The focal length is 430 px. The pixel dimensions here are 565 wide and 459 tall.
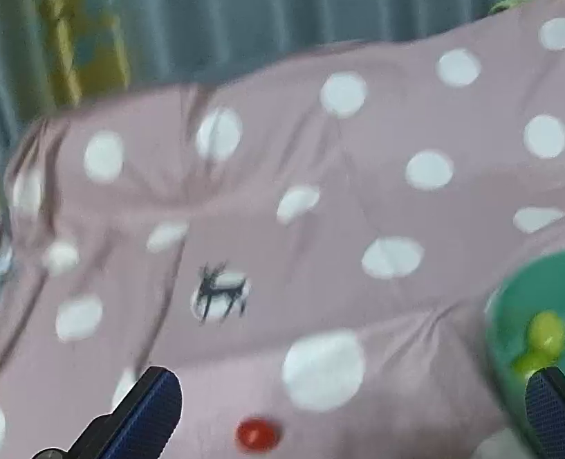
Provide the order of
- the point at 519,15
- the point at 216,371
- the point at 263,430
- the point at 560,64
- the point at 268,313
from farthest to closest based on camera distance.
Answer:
the point at 519,15, the point at 560,64, the point at 268,313, the point at 216,371, the point at 263,430

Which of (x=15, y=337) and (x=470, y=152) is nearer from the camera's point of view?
(x=15, y=337)

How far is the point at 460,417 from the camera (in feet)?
0.86

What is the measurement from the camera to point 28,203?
1.978 ft

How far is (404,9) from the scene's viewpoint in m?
0.99

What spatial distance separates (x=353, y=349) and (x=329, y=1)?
0.93m

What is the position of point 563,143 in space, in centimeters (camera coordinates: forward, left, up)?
(54.7, -43.0, 14.0)

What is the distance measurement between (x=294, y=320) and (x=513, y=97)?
0.50 meters

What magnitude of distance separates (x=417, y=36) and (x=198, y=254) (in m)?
0.88

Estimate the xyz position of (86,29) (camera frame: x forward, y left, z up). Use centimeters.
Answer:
(88.3, 49.7, 48.1)

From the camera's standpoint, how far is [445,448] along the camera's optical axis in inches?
10.01

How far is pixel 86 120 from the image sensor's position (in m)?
0.63

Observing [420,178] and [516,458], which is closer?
[516,458]

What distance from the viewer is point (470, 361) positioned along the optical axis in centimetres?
28.8

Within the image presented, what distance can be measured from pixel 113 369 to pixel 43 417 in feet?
0.31

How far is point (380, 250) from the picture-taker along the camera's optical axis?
0.49 m

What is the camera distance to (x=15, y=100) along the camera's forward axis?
0.87 meters

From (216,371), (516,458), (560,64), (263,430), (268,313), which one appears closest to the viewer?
(516,458)

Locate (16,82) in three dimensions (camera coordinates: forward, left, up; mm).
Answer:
(865, 675, 360)

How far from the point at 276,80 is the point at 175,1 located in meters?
0.48

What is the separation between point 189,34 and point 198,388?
0.87m

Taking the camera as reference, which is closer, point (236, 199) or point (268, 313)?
point (268, 313)

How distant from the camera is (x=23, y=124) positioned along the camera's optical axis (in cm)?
90.6
